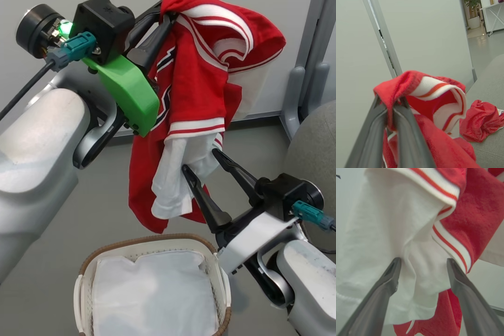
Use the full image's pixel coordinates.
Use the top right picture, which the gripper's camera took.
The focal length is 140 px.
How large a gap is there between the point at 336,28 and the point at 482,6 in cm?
455.2

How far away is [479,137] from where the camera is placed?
54.9 centimetres

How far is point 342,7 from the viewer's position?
1.661 ft

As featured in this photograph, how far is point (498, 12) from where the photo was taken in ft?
13.064

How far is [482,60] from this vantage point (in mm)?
2733

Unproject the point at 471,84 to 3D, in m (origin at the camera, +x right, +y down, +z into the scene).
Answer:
(0.521, 0.002, 1.577)

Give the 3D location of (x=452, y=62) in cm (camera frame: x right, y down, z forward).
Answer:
(27.0, -18.3, 125.9)

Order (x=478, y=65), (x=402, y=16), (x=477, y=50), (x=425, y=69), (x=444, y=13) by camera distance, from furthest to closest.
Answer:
(x=477, y=50) > (x=478, y=65) > (x=444, y=13) > (x=425, y=69) > (x=402, y=16)

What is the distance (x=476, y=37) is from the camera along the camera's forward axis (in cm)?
457.3

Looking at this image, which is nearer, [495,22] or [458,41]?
[458,41]

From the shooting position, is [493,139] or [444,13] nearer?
[493,139]

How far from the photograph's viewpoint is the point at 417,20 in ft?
2.946

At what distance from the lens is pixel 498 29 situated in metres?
4.251

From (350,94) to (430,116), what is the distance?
519 mm

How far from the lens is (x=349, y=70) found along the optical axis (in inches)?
21.57

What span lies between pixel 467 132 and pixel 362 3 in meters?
0.707

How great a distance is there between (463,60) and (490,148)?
98.7 cm

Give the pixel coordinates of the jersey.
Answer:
(445, 158)
